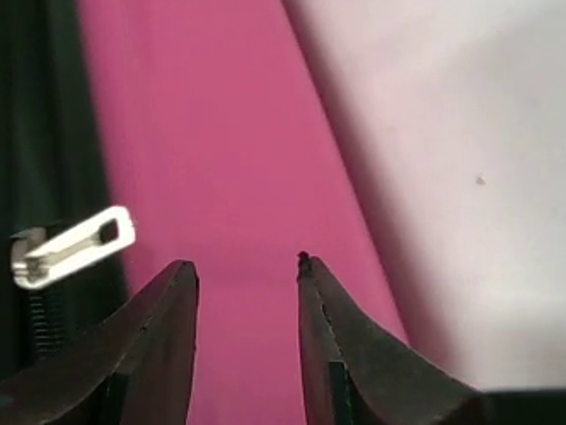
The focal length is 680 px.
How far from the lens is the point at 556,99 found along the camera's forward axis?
7.46 inches

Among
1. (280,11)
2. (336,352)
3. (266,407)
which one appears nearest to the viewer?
(336,352)

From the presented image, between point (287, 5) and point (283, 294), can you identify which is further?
point (287, 5)

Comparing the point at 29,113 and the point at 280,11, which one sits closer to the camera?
the point at 29,113

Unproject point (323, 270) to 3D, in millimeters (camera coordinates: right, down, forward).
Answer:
(8, 11, 134)

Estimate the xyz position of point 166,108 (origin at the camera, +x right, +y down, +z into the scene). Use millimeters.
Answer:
(-40, -36, 230)

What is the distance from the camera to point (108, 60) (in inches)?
8.92

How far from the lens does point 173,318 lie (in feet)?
0.374

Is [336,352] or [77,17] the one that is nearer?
[336,352]

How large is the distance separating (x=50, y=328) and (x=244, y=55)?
12.9 centimetres

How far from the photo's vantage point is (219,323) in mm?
203

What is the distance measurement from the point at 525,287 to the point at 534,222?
0.065 ft

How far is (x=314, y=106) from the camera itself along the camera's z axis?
0.266 metres

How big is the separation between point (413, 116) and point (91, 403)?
0.193 metres

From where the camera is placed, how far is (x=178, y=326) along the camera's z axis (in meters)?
0.121

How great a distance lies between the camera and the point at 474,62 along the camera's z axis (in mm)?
217

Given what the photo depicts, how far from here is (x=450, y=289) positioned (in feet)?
0.757

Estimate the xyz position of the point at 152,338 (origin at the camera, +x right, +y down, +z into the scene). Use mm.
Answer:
(-19, 18, 98)

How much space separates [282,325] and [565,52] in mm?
116

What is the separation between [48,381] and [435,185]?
0.579 feet

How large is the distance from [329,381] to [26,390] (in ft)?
0.118

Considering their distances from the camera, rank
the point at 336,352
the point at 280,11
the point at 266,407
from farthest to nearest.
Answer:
the point at 280,11 → the point at 266,407 → the point at 336,352

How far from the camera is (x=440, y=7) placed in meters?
0.229
